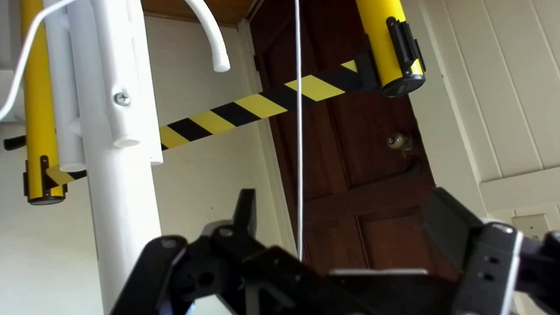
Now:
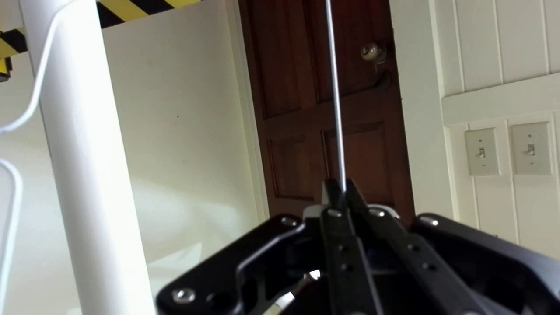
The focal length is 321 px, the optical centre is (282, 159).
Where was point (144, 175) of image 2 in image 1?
hidden
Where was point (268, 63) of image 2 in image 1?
[296, 150]
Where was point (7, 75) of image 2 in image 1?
[63, 197]
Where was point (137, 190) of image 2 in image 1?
hidden
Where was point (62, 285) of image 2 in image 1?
out of view
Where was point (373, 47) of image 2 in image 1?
[399, 136]
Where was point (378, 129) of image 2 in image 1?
[415, 214]
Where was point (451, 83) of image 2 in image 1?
[486, 169]
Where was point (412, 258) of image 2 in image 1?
on the gripper
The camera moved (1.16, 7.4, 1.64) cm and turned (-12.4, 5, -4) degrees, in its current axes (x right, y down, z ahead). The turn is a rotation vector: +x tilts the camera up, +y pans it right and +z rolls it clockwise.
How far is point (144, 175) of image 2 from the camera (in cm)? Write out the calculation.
In image 1: hidden, so can't triangulate
Depth ≈ 141.6 cm
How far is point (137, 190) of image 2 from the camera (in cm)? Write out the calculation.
In image 1: hidden, so can't triangulate
Depth ≈ 139.9 cm
